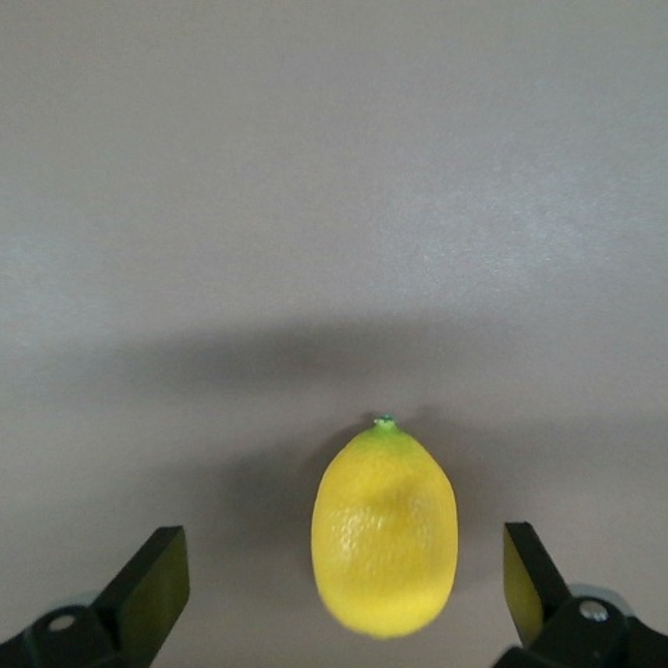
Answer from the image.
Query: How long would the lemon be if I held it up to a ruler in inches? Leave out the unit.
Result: 3.5
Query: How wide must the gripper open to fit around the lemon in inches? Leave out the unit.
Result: 2.3
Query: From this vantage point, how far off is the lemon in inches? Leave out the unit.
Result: 7.9
